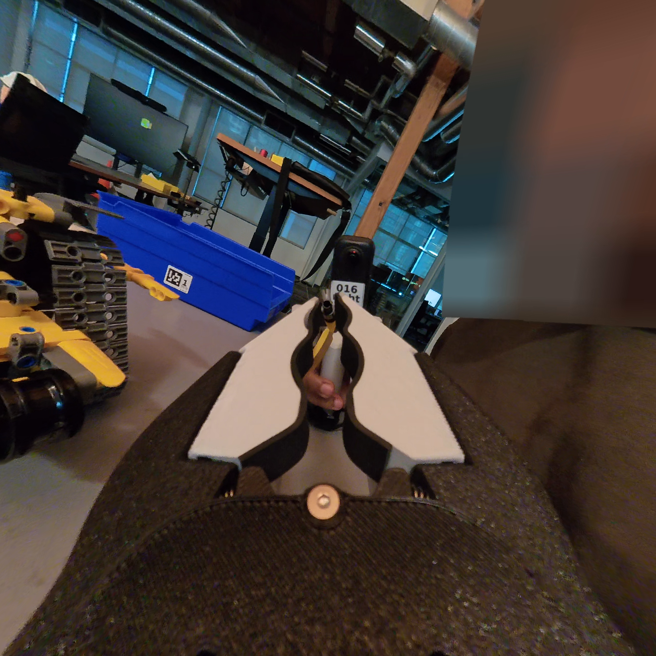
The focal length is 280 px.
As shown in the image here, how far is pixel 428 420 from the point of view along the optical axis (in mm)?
72

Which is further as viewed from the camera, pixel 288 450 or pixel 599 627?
pixel 288 450

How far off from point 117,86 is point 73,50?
5.066 feet

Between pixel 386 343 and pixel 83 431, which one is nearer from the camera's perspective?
pixel 386 343

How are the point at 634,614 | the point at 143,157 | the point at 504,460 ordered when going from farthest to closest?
the point at 143,157
the point at 634,614
the point at 504,460

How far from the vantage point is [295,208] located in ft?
8.124

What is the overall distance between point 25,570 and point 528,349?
357 millimetres

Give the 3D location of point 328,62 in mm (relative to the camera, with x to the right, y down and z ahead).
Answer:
(11, -3451, 3575)

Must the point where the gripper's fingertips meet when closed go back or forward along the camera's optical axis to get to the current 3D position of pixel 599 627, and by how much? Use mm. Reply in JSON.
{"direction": "back", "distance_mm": 111}

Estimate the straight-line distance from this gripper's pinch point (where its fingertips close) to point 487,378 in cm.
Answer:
22.0

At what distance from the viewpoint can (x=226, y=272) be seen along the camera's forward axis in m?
0.417

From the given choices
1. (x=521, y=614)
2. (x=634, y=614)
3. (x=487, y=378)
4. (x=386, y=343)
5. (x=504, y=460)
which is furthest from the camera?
(x=487, y=378)

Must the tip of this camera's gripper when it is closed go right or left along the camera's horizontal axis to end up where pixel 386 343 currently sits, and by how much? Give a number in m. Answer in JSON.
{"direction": "right", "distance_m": 0.021}

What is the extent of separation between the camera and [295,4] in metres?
3.008

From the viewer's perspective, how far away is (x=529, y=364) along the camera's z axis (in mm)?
254

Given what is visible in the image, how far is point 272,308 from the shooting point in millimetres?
453

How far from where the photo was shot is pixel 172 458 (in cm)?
6.3

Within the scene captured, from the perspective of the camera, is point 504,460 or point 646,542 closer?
point 504,460

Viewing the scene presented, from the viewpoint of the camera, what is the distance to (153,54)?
4652mm

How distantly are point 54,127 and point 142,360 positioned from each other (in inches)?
83.35

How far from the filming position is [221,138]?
147.3 cm

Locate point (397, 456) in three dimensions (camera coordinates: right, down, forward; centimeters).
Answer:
(1.6, 3.0, 6.4)

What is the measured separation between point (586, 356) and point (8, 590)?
35.5 centimetres

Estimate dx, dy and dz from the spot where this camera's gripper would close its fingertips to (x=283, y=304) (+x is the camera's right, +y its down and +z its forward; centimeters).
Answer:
(-8.9, -3.2, 39.8)

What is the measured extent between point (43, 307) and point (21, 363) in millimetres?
53

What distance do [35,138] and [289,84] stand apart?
3.792 metres

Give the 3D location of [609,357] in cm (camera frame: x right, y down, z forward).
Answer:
(20.9, 2.2, 20.5)
